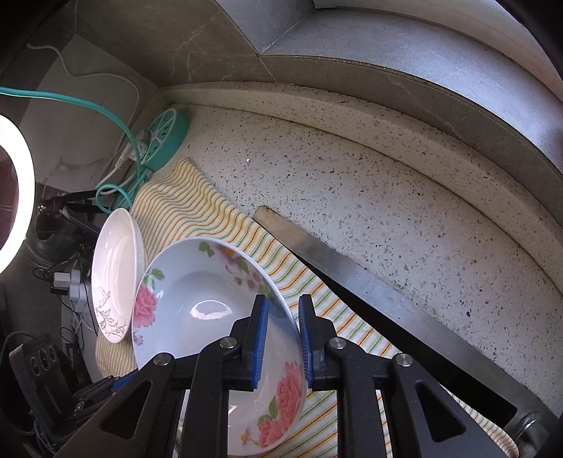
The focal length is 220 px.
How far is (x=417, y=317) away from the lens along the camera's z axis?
13.3cm

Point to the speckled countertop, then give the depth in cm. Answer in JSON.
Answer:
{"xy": [352, 197], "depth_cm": 17.3}

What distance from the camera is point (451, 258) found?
131 millimetres

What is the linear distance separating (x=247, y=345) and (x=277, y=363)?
2.37 inches

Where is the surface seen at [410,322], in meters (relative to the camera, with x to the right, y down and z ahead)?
(0.095, 0.058, 0.135)

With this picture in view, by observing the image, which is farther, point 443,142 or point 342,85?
point 342,85

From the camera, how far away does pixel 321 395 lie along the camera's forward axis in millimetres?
124

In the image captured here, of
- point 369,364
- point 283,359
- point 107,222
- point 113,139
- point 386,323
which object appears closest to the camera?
point 369,364

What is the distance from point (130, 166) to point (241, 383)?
1.628 feet

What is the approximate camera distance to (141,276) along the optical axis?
0.192 metres

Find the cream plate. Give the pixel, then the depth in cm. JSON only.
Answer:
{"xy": [116, 268], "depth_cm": 25.5}

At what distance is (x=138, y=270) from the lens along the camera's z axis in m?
0.186

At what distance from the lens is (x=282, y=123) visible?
21.7 cm

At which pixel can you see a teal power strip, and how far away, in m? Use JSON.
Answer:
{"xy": [165, 137], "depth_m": 0.271}

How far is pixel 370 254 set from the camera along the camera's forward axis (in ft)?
0.525

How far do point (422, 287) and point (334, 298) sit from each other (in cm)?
7.1

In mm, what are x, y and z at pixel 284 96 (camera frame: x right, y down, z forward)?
(2, -136, 165)

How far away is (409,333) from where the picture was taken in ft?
0.438

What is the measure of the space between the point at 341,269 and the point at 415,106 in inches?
5.26

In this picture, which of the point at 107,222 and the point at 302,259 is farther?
the point at 107,222

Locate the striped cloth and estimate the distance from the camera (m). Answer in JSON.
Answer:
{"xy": [183, 211], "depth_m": 0.230}
